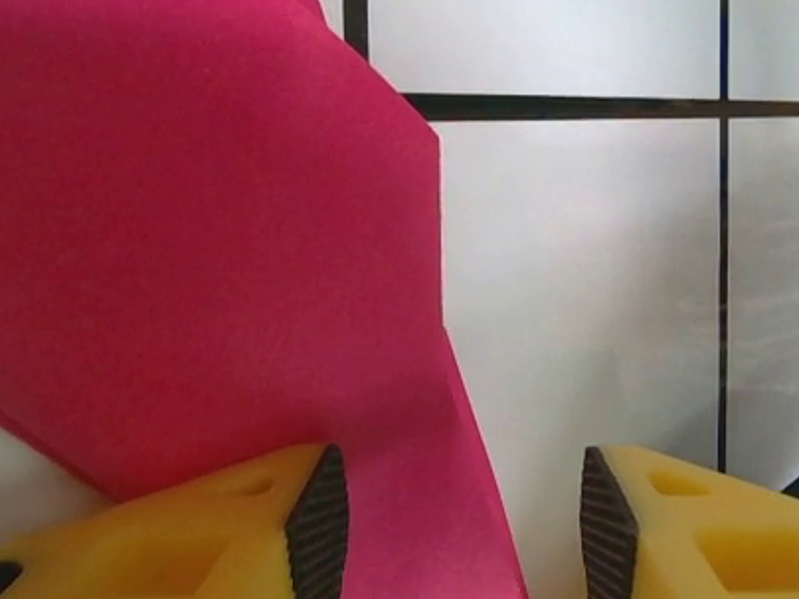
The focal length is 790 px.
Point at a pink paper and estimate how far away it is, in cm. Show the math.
Location: (131, 208)
Edges: (16, 432), (307, 8)
Apparent size = sqrt((307 - 16)**2 + (432 - 8)**2) = 514 px
True size ~ 5.2 cm
Distance from the camera = focal length * true size / apparent size = 790 * 5.2 / 514 = 8.0 cm
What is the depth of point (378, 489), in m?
0.102
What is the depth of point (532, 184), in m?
0.127
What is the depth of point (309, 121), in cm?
8.9
